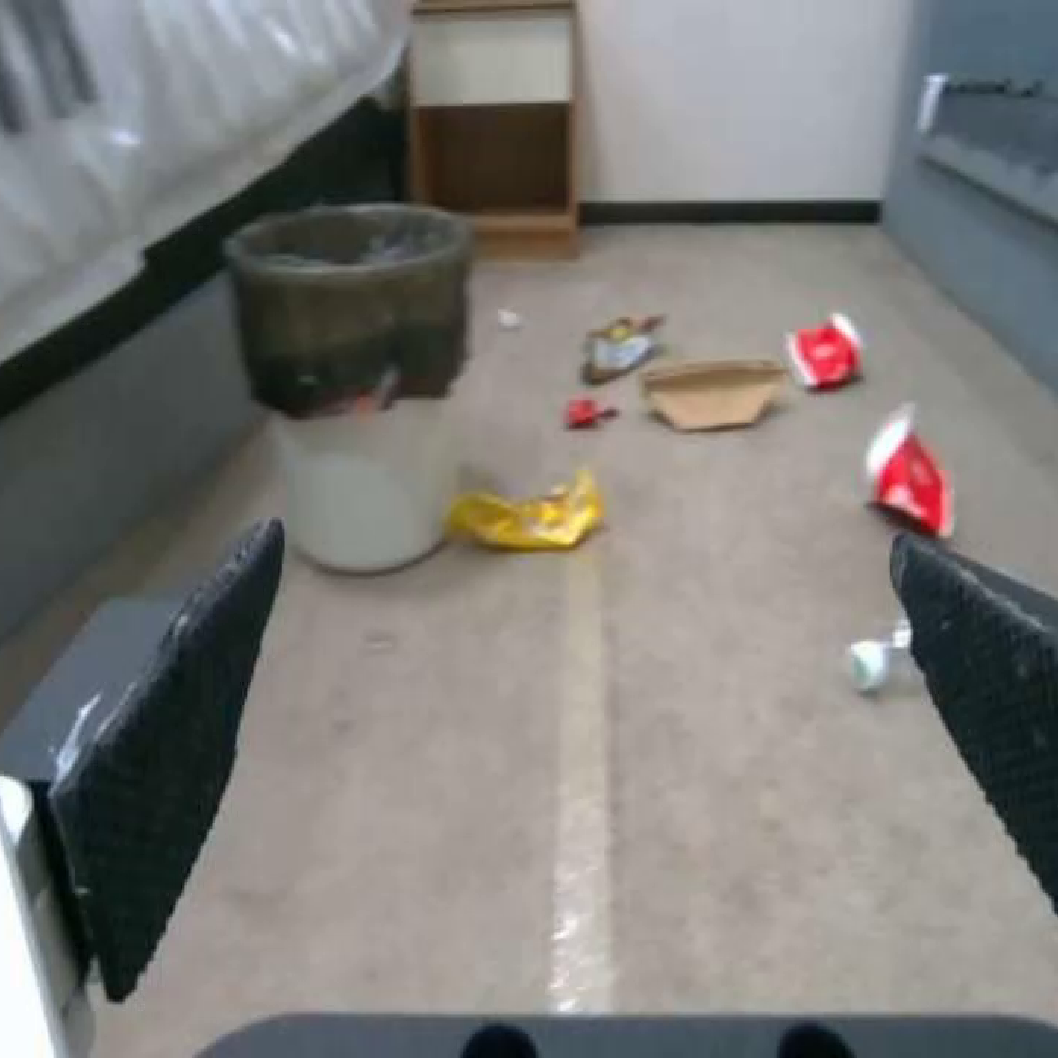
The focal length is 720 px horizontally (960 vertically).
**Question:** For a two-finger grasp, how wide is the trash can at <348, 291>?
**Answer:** About 20.0 cm across.

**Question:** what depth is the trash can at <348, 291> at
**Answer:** 64.4 cm or so.

